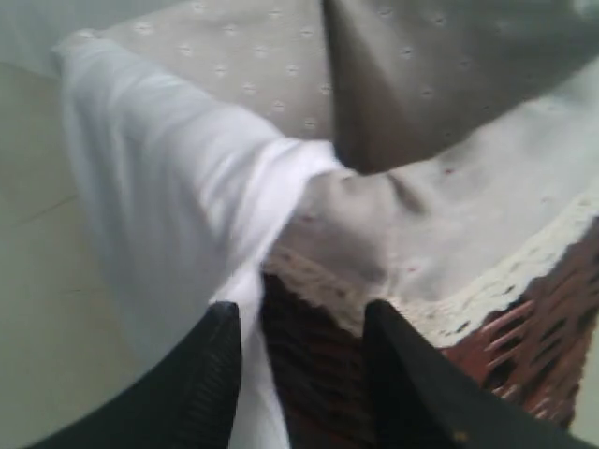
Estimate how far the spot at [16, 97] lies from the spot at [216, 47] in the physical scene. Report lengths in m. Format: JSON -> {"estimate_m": 1.344}
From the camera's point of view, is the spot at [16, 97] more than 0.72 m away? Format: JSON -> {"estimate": true}
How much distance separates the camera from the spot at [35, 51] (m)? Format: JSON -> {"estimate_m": 1.464}
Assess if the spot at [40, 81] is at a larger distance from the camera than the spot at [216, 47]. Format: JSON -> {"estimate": true}
